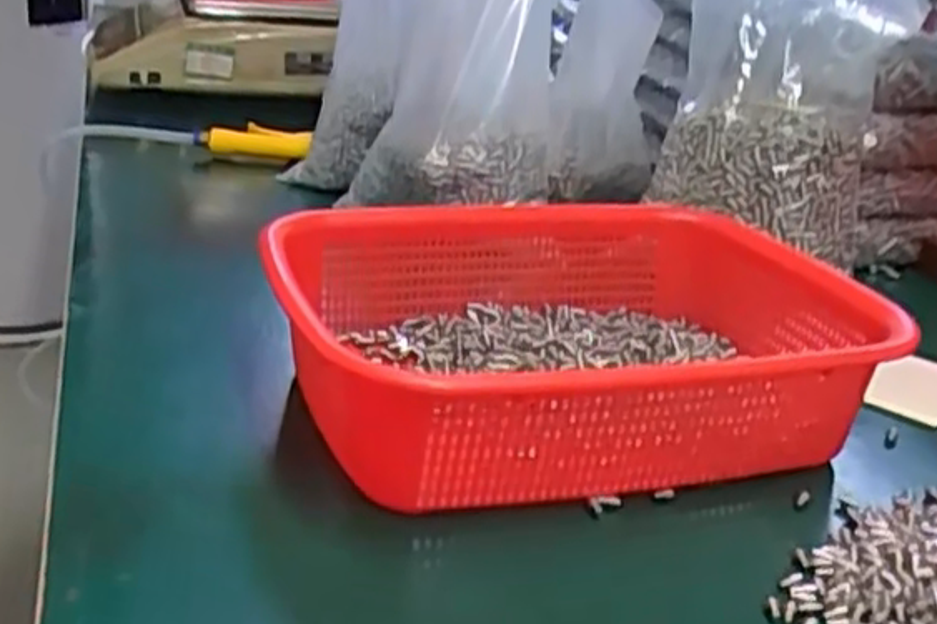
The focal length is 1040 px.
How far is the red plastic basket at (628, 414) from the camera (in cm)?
51.6
